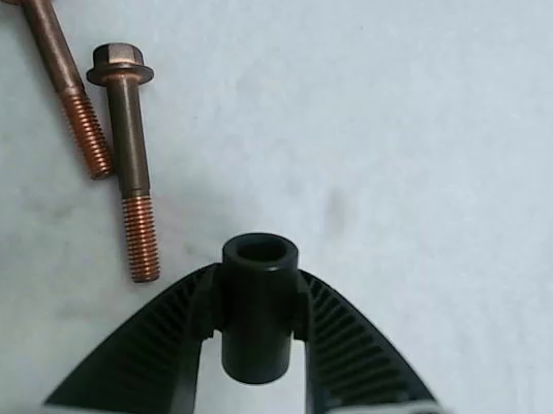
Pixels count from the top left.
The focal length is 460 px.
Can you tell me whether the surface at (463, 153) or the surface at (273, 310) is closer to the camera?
The surface at (273, 310)

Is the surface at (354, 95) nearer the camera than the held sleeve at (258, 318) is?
Nope

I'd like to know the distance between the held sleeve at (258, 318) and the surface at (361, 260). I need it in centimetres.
5.1 cm

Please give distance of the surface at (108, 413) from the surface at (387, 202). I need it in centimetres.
11.2 cm

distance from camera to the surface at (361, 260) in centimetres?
15.8 cm

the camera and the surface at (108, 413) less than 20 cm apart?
Yep

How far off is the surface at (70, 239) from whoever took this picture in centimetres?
15.6 cm

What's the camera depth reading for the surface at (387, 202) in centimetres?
16.0 cm

